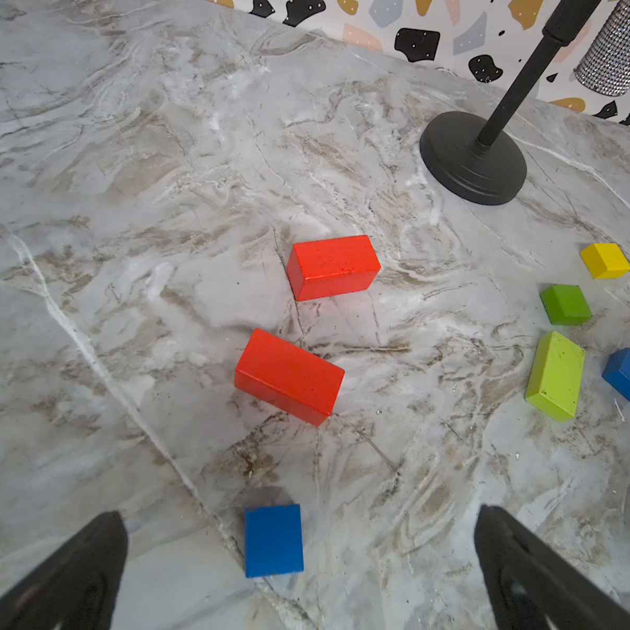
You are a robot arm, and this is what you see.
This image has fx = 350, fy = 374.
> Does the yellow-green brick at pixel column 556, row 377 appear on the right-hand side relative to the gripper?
Yes
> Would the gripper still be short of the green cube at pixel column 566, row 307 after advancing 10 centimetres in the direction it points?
Yes
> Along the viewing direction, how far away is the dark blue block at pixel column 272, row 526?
Approximately 18.8 centimetres
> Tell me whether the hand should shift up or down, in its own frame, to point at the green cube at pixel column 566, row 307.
Down
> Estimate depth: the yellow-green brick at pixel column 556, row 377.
Approximately 26.7 centimetres
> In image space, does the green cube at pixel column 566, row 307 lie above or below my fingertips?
Above
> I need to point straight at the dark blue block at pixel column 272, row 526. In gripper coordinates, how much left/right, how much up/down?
Left: 1.5 centimetres, down: 8.3 centimetres
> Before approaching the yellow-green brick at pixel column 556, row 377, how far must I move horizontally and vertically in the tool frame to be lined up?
Right: 19.4 centimetres, down: 6.1 centimetres
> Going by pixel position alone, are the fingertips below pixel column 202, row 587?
No
